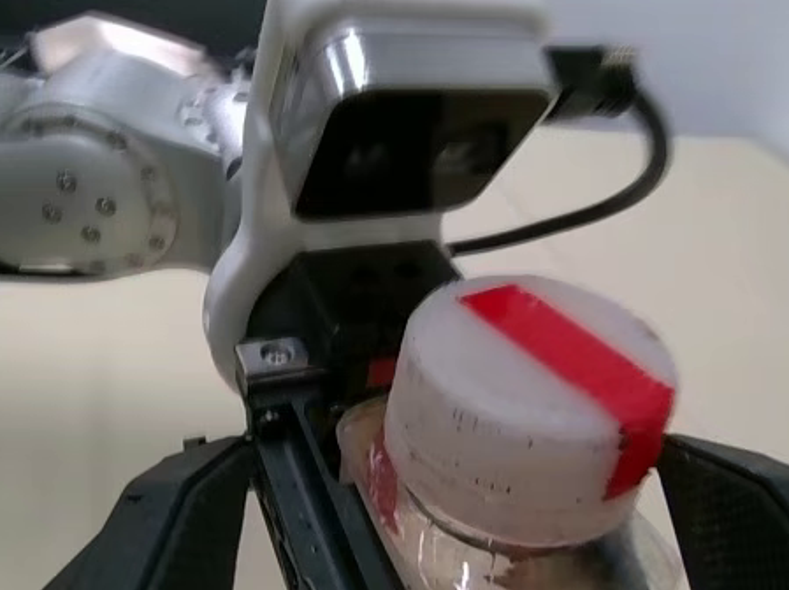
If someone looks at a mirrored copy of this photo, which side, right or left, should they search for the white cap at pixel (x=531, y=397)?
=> left
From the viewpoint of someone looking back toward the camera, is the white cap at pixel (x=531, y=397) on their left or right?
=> left
